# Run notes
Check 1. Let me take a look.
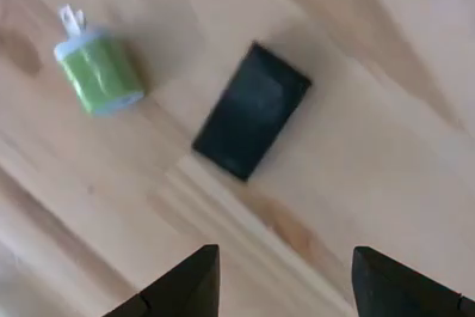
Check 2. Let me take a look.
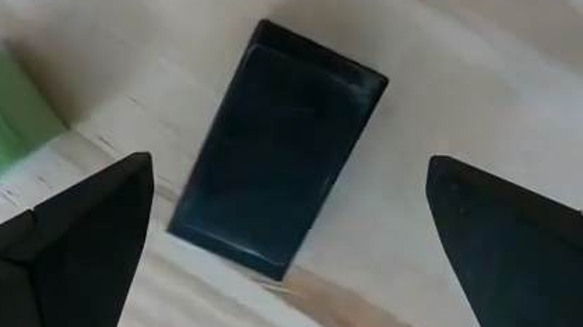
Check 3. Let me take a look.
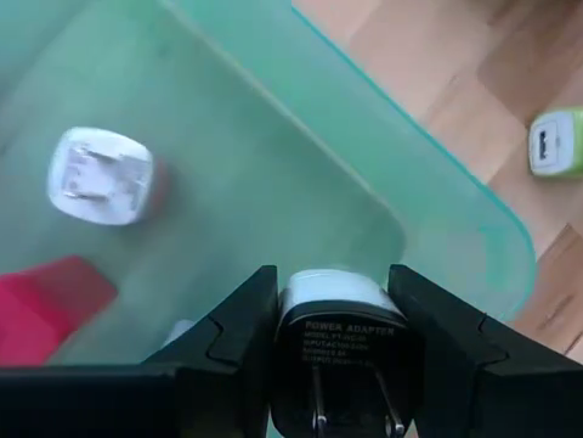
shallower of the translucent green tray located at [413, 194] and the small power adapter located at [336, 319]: the small power adapter
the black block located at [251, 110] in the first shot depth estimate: 18.8 centimetres
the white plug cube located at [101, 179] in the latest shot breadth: 3.2 centimetres
